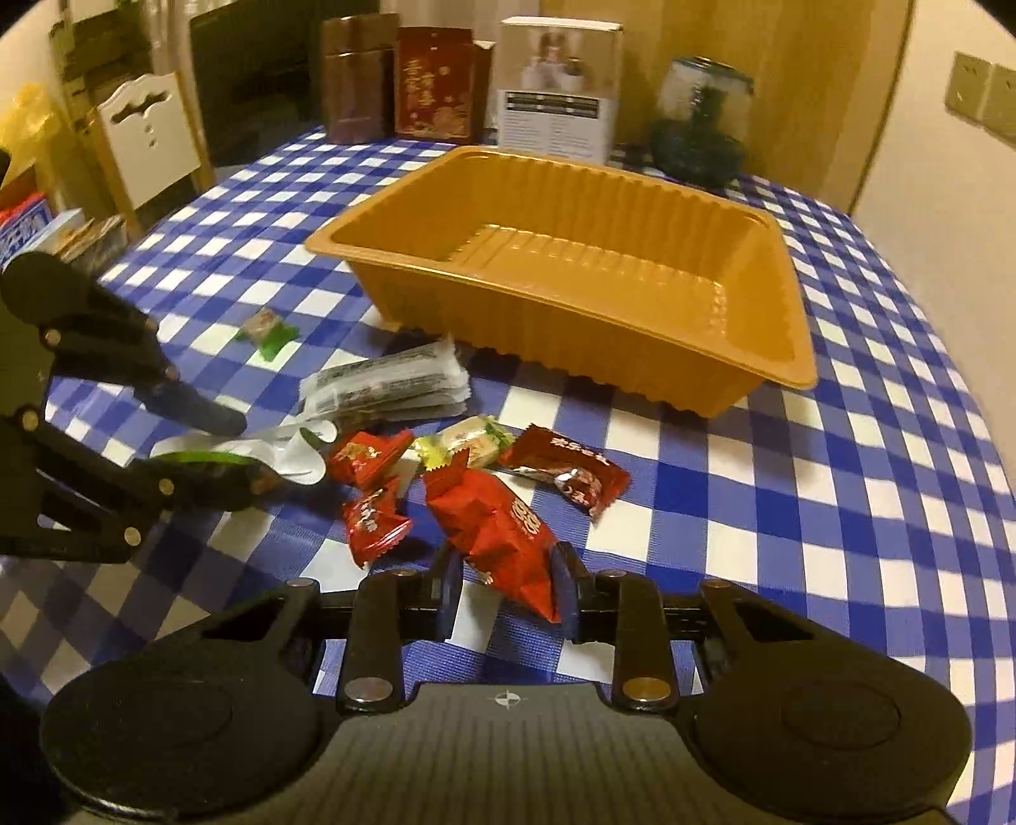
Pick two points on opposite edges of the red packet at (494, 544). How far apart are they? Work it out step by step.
True size ≈ 2.6 cm
Edge pixels: (472, 567), (530, 508)
Apparent size = √((530 - 472)² + (567 - 508)²) = 83 px
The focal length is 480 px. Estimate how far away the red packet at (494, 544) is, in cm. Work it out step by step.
Depth = focal length × true size / apparent size = 480 × 2.6 / 83 = 15.0 cm
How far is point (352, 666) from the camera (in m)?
0.061
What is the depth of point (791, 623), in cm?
6.8
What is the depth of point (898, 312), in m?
0.361
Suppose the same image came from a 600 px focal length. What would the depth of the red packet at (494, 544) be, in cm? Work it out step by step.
Depth = focal length × true size / apparent size = 600 × 2.6 / 83 = 18.8 cm
